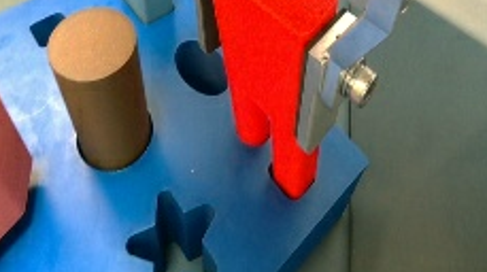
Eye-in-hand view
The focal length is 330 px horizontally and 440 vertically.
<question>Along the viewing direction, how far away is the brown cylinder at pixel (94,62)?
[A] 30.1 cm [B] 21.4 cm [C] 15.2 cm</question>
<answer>C</answer>
